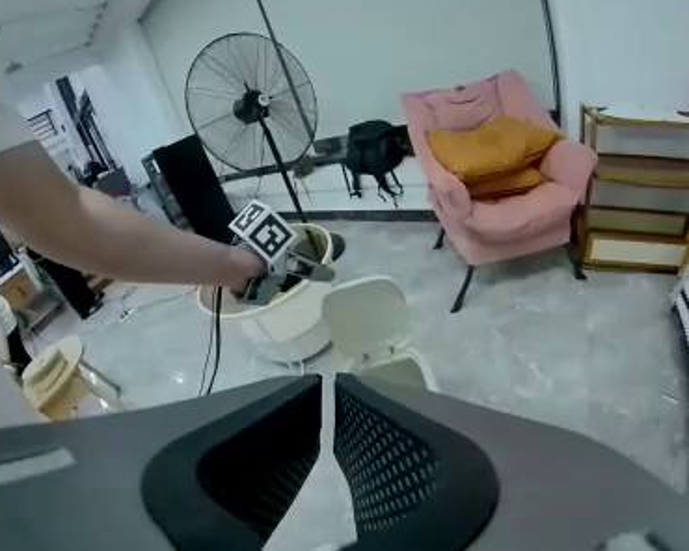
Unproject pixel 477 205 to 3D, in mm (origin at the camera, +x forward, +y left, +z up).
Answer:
(966, -493, 249)

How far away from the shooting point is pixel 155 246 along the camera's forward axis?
31.2 centimetres

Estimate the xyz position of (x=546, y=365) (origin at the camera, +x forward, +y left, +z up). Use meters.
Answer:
(0.885, -0.719, -0.337)

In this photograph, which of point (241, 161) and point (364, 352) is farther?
point (241, 161)

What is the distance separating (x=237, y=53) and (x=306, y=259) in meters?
1.333

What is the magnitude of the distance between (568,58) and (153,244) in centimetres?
159.3

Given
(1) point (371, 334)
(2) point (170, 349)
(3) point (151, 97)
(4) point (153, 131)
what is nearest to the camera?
(1) point (371, 334)

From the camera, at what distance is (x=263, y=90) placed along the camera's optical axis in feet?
4.189

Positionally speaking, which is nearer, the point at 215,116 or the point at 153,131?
the point at 215,116

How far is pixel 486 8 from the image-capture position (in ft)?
3.227

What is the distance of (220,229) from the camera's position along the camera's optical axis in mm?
2238

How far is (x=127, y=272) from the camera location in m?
0.294

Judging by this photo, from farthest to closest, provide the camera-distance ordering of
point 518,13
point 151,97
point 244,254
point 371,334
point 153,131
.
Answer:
point 153,131 → point 151,97 → point 518,13 → point 371,334 → point 244,254

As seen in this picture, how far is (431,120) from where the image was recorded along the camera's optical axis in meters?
1.171

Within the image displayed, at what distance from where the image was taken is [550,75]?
1.060m

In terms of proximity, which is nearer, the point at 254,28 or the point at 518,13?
the point at 518,13

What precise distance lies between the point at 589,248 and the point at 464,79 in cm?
110.1

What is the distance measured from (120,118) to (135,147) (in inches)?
19.47

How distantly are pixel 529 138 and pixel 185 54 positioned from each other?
301.2 cm

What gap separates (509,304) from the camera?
1.142 metres

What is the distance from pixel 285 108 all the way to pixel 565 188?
4.561ft

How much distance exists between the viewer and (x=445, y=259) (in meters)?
1.496

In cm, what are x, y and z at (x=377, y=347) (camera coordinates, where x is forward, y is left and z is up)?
(68.7, -8.0, -17.6)
